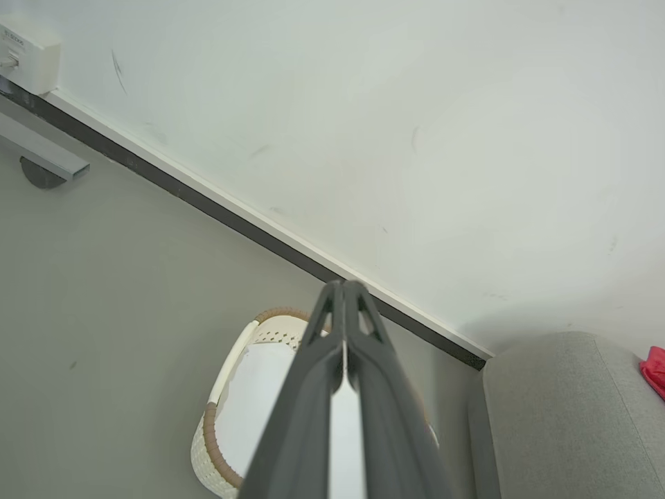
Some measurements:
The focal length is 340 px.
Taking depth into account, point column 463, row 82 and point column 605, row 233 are 397mm apart.
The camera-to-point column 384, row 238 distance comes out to 701mm.
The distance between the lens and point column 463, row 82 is 512mm.
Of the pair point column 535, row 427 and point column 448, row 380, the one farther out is point column 448, row 380.
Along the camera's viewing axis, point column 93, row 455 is 378mm out.
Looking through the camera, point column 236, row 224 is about 735mm away.
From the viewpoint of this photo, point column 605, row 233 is 614mm away.
